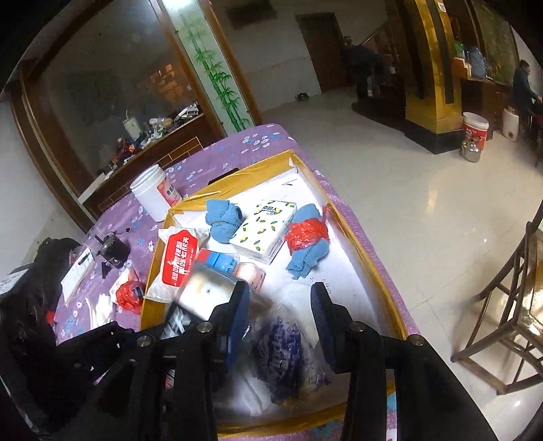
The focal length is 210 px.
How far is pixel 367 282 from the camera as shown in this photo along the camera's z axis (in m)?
0.152

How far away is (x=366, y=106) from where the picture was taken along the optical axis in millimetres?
2356

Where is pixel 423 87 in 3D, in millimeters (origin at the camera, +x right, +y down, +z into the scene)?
(1240, -1236, 1101)

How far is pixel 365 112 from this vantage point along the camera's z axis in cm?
233.7

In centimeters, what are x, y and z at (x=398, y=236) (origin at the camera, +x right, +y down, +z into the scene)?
(69.1, 1.5, 104.7)

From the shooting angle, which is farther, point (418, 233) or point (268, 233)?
point (418, 233)

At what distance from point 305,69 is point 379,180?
12.102 ft

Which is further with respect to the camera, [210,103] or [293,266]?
[210,103]

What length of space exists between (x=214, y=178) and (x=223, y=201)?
0.213 meters

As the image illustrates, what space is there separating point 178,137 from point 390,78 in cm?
310.4

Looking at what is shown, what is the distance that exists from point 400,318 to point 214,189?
12.07 inches

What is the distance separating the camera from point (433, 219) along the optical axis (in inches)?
39.94

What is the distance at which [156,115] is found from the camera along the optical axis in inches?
41.39

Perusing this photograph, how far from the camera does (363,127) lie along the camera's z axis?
209.6 centimetres

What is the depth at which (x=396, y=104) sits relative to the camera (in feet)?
6.197

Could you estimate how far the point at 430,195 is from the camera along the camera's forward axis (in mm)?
1138

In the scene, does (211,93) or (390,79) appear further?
(390,79)

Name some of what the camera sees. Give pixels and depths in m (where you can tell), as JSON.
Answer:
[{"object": "wooden chair", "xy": [509, 322]}, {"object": "gold-rimmed box", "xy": [356, 244], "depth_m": 0.154}]
